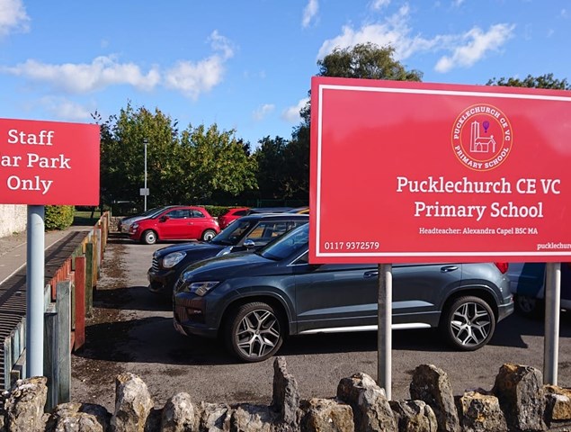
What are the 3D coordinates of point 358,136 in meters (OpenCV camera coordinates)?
(0.53, -0.58, 3.89)

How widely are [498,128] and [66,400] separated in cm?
385

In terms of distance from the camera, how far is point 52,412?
3436mm

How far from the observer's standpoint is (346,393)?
368 centimetres

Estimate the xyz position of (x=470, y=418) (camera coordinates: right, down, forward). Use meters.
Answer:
(1.29, 1.41, 3.73)

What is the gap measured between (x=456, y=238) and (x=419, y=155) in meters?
0.70

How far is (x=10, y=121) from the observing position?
365cm

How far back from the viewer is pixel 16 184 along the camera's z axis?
3.69 metres

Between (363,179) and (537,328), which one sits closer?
(363,179)

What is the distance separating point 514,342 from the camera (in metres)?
7.14

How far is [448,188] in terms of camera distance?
13.2 feet

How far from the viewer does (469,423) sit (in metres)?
3.72

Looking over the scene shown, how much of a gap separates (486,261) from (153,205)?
34816 millimetres

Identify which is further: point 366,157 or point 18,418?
point 366,157

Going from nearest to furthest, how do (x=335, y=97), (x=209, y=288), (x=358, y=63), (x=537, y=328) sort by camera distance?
(x=335, y=97), (x=209, y=288), (x=537, y=328), (x=358, y=63)

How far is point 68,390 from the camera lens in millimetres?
4031

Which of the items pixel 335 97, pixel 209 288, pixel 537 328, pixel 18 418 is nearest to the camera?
pixel 18 418

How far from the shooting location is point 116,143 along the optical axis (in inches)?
1501

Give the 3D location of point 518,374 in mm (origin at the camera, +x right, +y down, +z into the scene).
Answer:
(1686, 1149, 3873)

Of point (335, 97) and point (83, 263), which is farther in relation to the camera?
point (83, 263)

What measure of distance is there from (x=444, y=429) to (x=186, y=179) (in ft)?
113

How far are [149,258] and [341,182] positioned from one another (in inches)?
538

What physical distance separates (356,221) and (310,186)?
448 mm
